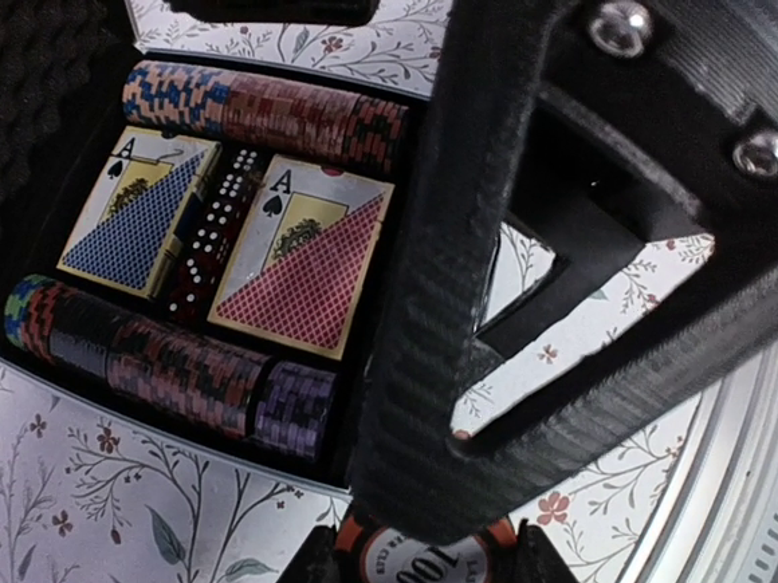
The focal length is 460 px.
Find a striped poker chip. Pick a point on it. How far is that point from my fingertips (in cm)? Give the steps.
Where the fingertips would meet: pixel (426, 546), depth ≈ 9.4 cm
Striped poker chip: pixel (293, 408), depth ≈ 16.6 cm
Forward = object depth − fingertip depth = 16.6 − 9.4 = 7.2 cm
Right of the fingertips ≈ -5.0 cm
Down from the fingertips ≈ -1.7 cm
Straight-line distance = √(forward² + right² + down²) = √(7.2² + (-5.0)² + (-1.7)²) = 8.9 cm
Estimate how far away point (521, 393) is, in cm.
22.6
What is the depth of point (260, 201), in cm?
20.6
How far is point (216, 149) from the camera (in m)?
0.21
